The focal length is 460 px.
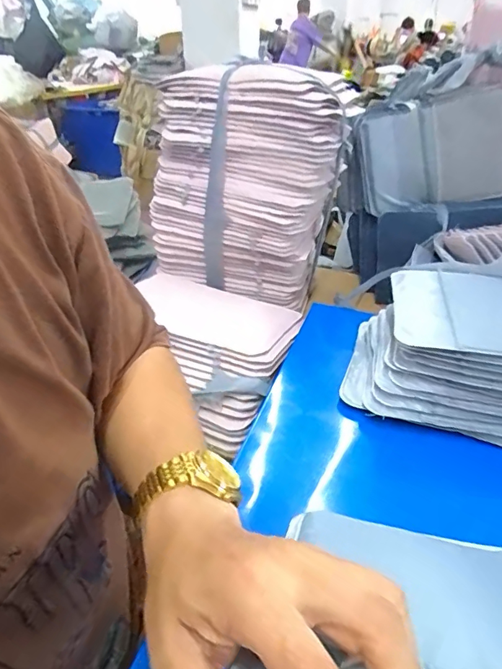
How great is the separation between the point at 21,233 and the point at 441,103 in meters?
1.063

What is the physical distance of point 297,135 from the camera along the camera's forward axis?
2.559ft

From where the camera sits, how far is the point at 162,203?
0.903m

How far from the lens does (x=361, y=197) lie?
1137 millimetres

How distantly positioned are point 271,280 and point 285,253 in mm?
88

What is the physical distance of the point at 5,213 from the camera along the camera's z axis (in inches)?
9.10

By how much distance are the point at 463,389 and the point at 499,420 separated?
57 mm

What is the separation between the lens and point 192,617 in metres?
0.194

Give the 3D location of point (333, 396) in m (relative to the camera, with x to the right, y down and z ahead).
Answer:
(0.114, 0.085, 0.631)

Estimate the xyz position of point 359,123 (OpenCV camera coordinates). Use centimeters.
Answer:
(24.3, -47.5, 102.8)

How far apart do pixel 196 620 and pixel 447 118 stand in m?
1.155

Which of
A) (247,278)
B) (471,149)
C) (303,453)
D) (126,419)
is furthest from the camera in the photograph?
(471,149)

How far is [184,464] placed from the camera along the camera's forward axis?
291 mm

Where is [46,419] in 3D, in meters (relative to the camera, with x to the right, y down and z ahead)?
(-0.114, 0.048, 0.255)

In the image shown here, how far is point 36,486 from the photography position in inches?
9.78

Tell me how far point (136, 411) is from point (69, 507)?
0.325 feet

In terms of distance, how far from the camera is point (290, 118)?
76.8 cm

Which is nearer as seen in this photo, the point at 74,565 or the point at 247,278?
the point at 74,565

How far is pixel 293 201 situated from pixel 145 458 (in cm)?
57.5

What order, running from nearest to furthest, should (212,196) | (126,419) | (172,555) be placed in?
(172,555)
(126,419)
(212,196)

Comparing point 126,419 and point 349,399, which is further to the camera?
point 349,399

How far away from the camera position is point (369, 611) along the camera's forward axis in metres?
0.174

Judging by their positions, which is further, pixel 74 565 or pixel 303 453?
pixel 303 453
